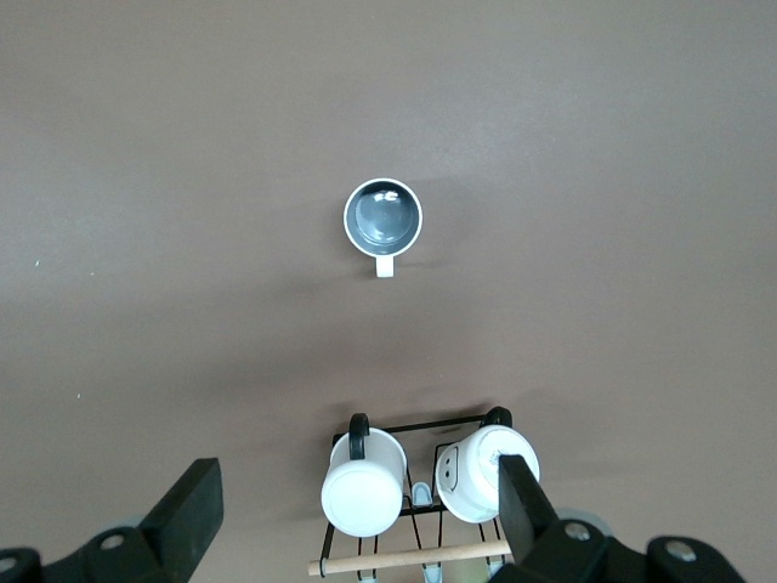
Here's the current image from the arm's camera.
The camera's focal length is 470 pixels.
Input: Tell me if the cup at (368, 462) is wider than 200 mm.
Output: No
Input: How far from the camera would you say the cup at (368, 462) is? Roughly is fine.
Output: 20 in
